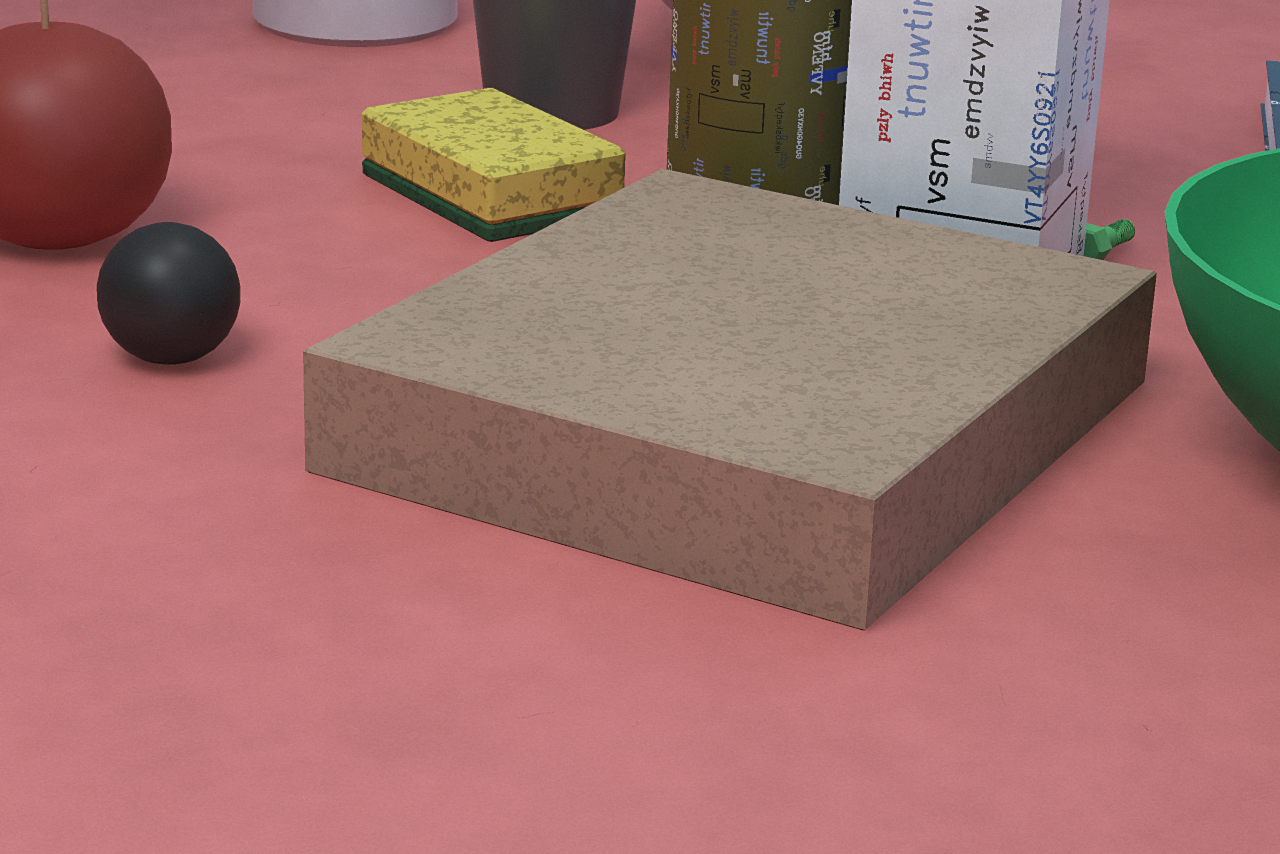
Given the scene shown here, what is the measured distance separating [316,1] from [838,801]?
2.071 ft

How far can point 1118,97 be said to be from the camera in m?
1.126

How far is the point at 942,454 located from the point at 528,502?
0.110 meters

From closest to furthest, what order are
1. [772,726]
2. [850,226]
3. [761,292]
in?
[772,726]
[761,292]
[850,226]

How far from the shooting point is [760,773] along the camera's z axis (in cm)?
61.4

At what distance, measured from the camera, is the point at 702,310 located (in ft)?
2.552

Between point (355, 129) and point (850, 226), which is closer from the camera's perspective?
point (850, 226)

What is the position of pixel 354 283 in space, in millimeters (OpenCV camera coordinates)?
(-94, -47, 895)

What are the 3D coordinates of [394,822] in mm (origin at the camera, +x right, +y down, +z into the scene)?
(-53, 85, 590)

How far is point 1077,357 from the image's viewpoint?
774 mm

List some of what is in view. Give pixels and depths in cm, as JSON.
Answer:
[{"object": "box", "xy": [735, 388], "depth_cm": 72.5}, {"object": "bolt", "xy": [1107, 238], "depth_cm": 93.2}]

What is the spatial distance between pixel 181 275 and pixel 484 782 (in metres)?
0.251

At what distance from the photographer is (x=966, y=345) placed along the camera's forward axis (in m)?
0.759

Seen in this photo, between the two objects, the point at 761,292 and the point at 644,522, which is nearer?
the point at 644,522

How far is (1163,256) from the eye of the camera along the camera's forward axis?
94.5 centimetres

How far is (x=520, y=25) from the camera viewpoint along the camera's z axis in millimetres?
1037

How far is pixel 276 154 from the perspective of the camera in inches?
40.13
